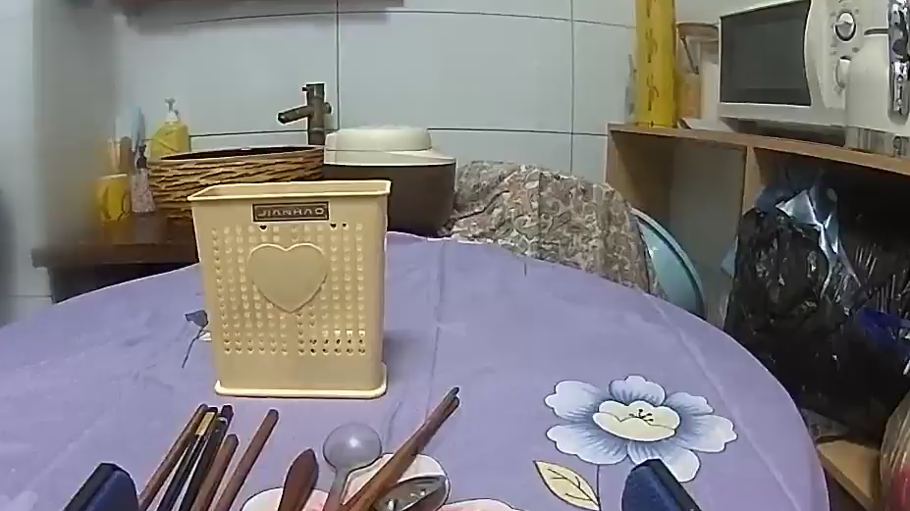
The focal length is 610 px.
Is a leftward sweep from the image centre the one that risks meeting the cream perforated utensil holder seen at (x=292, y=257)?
Yes
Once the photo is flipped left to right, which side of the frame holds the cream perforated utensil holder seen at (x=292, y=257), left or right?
Right
